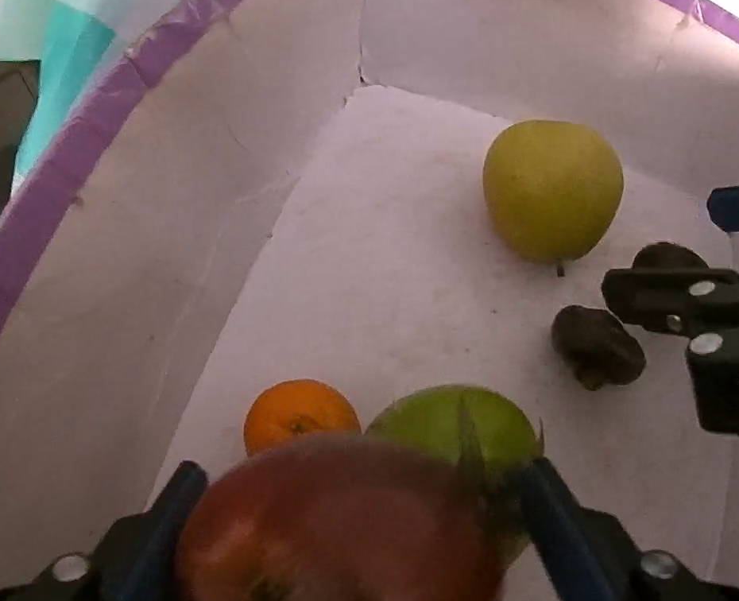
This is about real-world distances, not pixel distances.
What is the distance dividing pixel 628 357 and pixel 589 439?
0.039m

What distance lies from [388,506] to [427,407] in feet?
0.168

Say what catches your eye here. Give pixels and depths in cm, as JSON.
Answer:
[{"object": "red apple", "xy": [338, 583], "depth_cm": 7.2}, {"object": "box", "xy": [67, 169], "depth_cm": 9.8}, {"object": "green fruit", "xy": [453, 428], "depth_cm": 12.6}]

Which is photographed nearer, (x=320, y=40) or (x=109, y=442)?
(x=109, y=442)

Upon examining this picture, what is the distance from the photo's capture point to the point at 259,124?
0.180 meters

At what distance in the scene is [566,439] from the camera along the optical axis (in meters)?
0.182

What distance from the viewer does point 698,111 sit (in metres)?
0.204

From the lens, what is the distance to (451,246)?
22.0 cm

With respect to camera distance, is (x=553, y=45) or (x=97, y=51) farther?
(x=553, y=45)

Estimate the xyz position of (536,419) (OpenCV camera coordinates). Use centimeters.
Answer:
(6.8, 4.7, 18.6)

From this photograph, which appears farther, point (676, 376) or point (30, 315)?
point (676, 376)

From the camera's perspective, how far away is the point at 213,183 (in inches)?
6.45

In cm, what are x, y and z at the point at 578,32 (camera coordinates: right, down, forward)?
(10.2, -13.4, 20.1)

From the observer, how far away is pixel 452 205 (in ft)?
0.756

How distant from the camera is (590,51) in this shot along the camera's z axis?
8.13 inches

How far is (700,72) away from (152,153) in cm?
24.6

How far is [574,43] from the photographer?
0.677ft

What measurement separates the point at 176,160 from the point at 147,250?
29 mm
